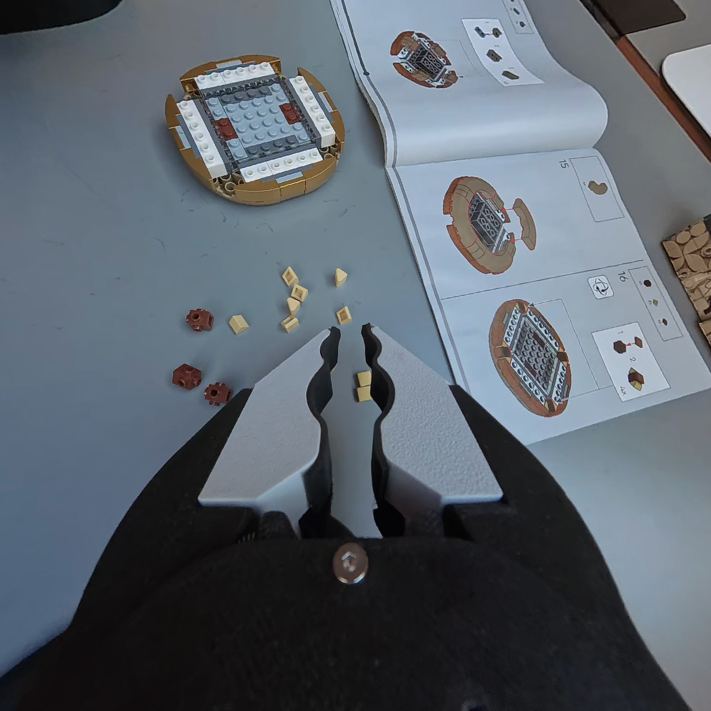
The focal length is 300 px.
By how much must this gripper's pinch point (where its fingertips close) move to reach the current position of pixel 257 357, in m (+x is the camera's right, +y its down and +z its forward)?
(-0.052, 0.014, 0.010)

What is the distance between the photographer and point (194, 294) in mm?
167

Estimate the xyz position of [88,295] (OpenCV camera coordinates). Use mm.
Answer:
(-143, -32, 159)

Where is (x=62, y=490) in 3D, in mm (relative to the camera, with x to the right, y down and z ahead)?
(-134, 62, 137)

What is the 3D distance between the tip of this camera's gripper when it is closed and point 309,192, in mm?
100

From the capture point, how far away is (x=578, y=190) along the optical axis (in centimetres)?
22.3

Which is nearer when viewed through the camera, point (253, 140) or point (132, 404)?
point (132, 404)

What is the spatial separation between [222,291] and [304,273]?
0.158ft

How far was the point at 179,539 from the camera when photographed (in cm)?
5.7

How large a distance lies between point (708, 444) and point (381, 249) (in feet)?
0.789

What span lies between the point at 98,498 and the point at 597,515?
25.7 centimetres

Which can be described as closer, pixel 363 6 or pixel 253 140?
pixel 253 140

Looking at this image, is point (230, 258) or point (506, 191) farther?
point (506, 191)

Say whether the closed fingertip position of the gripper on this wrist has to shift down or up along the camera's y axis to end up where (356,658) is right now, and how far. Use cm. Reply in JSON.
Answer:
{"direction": "down", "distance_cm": 5.4}

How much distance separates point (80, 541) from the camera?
5.24 inches

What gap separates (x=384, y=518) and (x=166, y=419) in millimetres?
121

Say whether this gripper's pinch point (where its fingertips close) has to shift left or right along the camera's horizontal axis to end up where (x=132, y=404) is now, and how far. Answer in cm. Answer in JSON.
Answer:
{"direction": "left", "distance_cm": 11.0}

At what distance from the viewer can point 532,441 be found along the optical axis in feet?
0.568

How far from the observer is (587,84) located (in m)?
0.231

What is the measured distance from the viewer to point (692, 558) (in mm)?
169

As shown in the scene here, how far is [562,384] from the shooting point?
0.184 metres

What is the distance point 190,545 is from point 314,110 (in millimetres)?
229

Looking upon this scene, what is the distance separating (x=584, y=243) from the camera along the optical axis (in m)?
0.213

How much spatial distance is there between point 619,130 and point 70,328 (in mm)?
414

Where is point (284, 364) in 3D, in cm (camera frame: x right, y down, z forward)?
(-2.5, 0.3, 10.6)

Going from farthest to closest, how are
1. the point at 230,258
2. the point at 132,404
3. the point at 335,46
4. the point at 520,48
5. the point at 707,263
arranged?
the point at 520,48 → the point at 335,46 → the point at 707,263 → the point at 230,258 → the point at 132,404

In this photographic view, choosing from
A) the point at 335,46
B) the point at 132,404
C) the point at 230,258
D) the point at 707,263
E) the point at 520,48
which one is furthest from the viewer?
the point at 520,48
